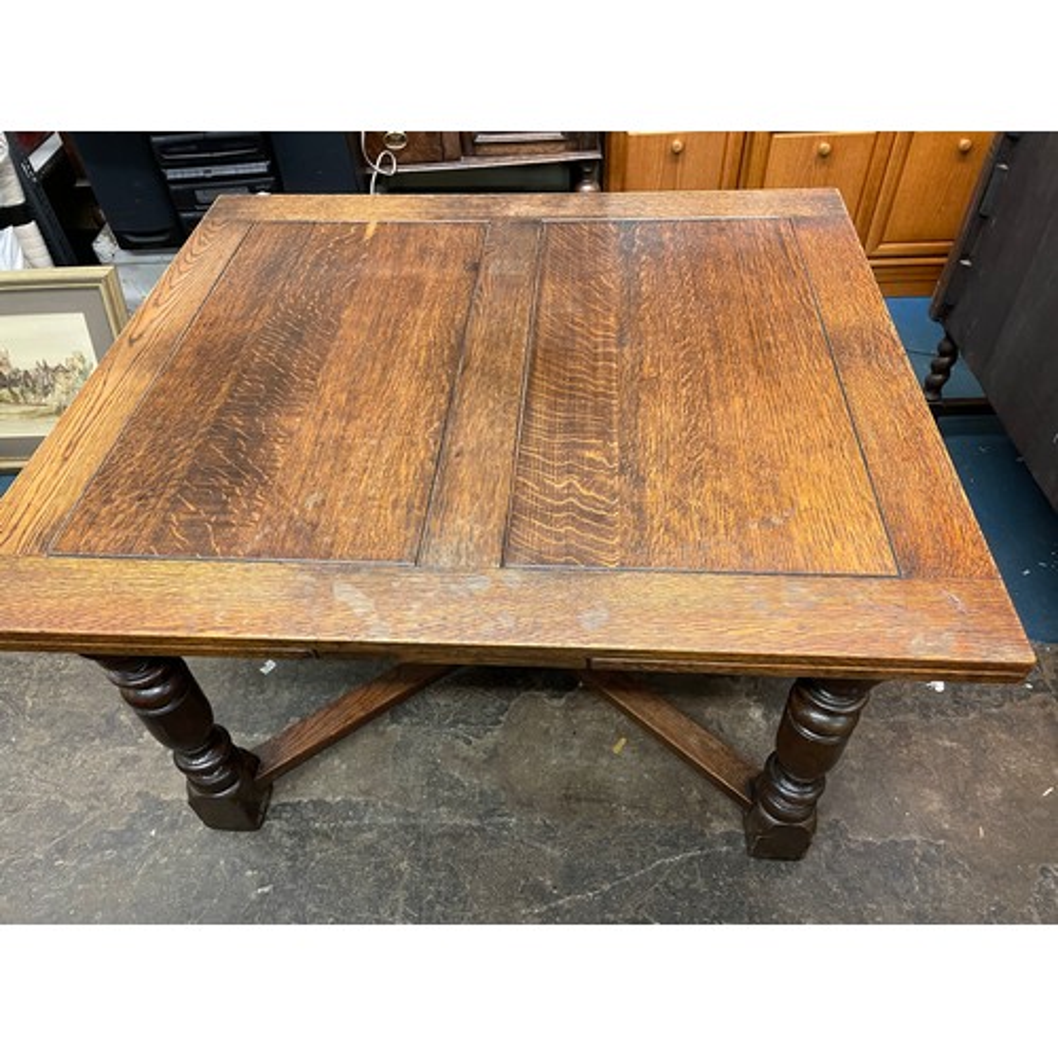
Prompt: What's the real length of the square leg foot at x=233, y=807, longest dimension? Answer in cm. Round it. Tell me briefly.
Response: Best guess, 11 cm.

